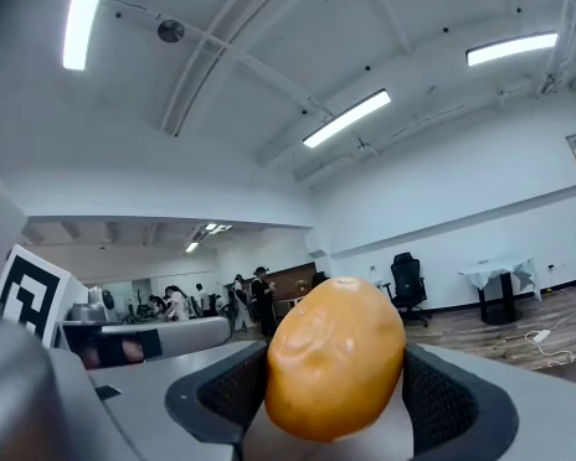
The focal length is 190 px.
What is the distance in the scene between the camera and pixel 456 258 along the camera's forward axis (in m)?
2.183

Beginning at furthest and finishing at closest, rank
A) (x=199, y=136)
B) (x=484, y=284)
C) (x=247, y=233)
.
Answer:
(x=247, y=233)
(x=199, y=136)
(x=484, y=284)

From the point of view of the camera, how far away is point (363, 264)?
3.449m

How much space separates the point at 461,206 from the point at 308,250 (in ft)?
10.273

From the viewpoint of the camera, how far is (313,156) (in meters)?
3.651

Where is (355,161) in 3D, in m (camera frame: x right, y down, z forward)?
(1.308, -1.422, 3.562)

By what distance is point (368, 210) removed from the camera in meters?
3.372

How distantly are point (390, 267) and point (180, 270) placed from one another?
21.570ft

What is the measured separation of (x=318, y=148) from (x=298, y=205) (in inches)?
47.46

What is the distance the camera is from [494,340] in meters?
1.005

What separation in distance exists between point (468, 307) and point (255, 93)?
14.665ft

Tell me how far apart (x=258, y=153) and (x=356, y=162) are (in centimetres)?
191.1

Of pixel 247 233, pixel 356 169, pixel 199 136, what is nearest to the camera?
pixel 199 136

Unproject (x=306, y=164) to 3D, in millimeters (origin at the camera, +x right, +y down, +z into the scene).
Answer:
(342, -1390, 3888)

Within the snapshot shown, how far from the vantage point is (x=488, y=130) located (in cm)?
175.4

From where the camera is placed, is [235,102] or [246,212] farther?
[246,212]

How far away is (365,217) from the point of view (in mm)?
3403

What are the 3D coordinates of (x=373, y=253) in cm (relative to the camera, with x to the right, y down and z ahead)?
(160.2, 42.2, 330.3)

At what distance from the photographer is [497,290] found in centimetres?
162.2

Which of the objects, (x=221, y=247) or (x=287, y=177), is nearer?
(x=287, y=177)

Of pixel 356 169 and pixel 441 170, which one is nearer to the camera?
pixel 441 170

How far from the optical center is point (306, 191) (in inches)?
168.19

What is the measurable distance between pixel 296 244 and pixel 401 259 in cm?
269.0
